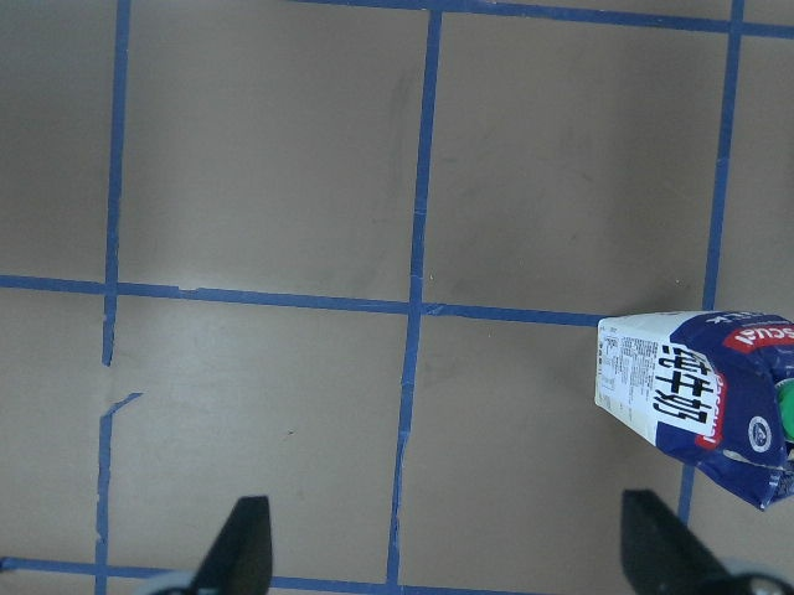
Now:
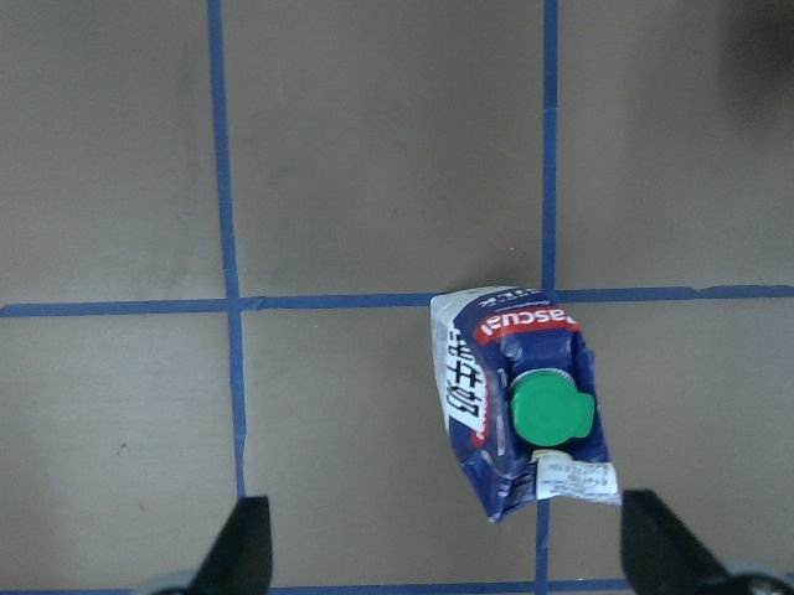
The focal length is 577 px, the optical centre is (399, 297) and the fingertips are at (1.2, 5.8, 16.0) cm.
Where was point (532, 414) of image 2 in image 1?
[792, 418]
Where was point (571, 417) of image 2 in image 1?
out of view
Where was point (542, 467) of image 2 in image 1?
out of view
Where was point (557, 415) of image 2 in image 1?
out of view
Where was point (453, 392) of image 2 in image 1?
[667, 400]
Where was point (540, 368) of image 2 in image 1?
out of view
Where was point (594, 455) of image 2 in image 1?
out of view
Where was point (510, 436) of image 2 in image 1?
[781, 435]
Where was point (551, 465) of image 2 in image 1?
out of view
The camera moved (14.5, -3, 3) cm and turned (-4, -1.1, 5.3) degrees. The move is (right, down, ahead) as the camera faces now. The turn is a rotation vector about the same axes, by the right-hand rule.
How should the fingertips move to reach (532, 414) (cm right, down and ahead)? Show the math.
In image 1: (792, 418)
Lens distortion: small
Corrected for the turn = (792, 418) rotated by (4, 1.1, -5.3) degrees = (812, 341)
Shift in x = 812 - 532 = 280 px
Pixels from centre = 812 - 399 = 413 px
Depth = (focal length * move right - pixels from centre * move ahead) / shift = (577 * 14.5 - 413 * 3) / 280 = (8366.5 - 1239) / 280 = 7127.5 / 280 = 25.5 cm
Right of the camera = (x - centre x) * depth / focal length = (532 - 399) * 25.5 / 577 = 5.9 cm
Down from the camera = (y - centre y) * depth / focal length = (414 - 297) * 25.5 / 577 = 5.2 cm
From the fingertips = (right, down, depth) - fingertips = (5.9, 5.2, 25.5) - (1.2, 5.8, 16.0) = (4.7, -0.6, 9.5) cm
If I closed now, would that point be between the fingertips? no
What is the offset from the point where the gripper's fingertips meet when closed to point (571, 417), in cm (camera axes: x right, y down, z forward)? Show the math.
In image 1: out of view, so can't triangulate
Estimated depth ~ 24.6 cm
Right of the camera = (x - centre x) * depth / focal length = (571 - 399) * 24.6 / 577 = 7.3 cm
Down from the camera = (y - centre y) * depth / focal length = (417 - 297) * 24.6 / 577 = 5.1 cm
From the fingertips = (right, down, depth) - fingertips = (7.3, 5.1, 24.6) - (1.2, 5.8, 16.0) = (6.1, -0.7, 8.6) cm
If I closed now, would that point be between the fingertips? no
